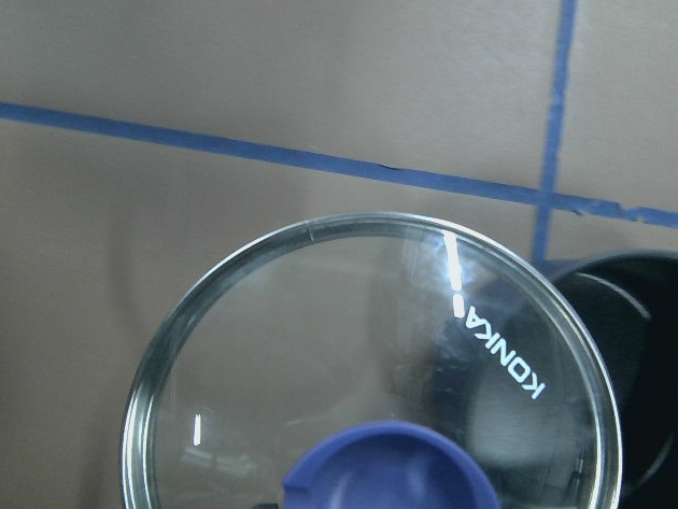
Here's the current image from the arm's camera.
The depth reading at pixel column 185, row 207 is thirty centimetres.
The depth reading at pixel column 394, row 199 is thirty-one centimetres.
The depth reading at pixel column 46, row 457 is thirty centimetres.
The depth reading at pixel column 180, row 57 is thirty centimetres.
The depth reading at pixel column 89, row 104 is thirty centimetres.
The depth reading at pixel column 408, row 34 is thirty-one centimetres.
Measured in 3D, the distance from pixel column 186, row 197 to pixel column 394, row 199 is thirteen centimetres.
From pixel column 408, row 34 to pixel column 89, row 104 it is twenty centimetres.
